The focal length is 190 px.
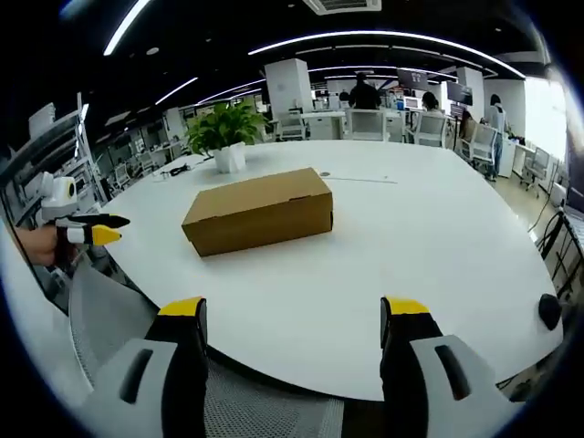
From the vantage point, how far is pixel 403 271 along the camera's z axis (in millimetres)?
278

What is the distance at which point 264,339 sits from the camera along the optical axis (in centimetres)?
22.3

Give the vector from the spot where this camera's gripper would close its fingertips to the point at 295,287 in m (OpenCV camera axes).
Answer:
(-0.008, 0.061, 0.167)

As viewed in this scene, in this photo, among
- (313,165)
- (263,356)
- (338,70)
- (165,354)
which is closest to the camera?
(165,354)

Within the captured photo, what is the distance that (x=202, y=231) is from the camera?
0.35 m

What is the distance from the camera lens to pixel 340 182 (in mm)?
591

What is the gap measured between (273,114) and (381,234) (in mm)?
5782

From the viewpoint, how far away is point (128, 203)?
0.84 m

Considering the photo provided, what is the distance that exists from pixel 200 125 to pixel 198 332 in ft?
2.80

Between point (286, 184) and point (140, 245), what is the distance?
19.40 inches

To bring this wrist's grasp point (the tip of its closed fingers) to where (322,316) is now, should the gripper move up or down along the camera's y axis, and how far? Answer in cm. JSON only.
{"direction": "down", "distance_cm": 8.8}

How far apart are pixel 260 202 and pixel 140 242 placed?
0.46 meters

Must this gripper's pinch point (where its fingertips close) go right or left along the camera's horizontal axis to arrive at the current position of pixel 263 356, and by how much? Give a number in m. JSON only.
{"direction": "left", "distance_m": 0.051}

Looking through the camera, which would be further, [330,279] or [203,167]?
[203,167]

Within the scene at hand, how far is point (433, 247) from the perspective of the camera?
0.993 feet

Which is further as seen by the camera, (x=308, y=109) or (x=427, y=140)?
(x=308, y=109)

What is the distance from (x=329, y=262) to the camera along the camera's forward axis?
1.078ft

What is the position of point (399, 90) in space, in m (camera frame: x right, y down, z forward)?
(3.419, -4.027, 4.531)

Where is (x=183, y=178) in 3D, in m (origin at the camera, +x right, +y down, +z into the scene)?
(-0.628, -0.214, 0.964)

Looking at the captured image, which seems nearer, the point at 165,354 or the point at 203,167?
the point at 165,354

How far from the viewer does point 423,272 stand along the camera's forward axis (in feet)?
0.87

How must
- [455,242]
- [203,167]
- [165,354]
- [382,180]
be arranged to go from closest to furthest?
1. [165,354]
2. [455,242]
3. [382,180]
4. [203,167]

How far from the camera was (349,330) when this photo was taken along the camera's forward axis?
0.713 feet

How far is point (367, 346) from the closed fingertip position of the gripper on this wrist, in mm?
155

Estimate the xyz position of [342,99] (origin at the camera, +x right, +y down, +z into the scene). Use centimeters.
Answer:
(145.6, -343.7, 478.7)

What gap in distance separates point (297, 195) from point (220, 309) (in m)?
0.24

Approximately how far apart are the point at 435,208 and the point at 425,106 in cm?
220.7
